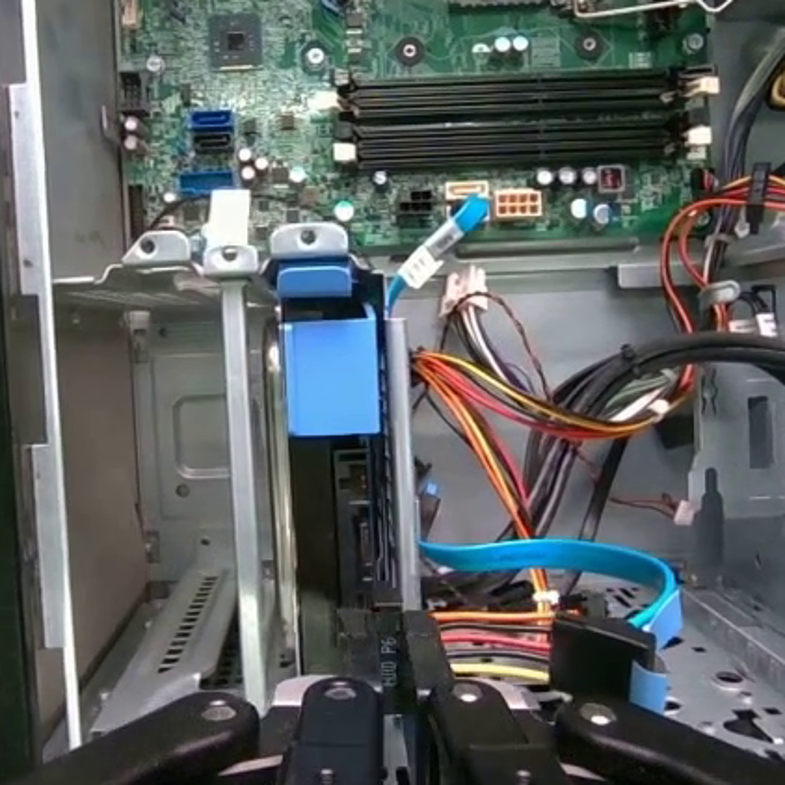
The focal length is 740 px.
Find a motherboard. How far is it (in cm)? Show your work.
Position in the image: (367, 66)
Opposite edges: (119, 78), (711, 78)
Apparent size = 711 - 119 = 592 px
Real size ≈ 23.5 cm
Distance = focal length * real size / apparent size = 740 * 23.5 / 592 = 29.4 cm
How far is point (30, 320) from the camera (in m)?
0.16
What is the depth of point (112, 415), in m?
0.28
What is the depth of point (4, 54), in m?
0.15
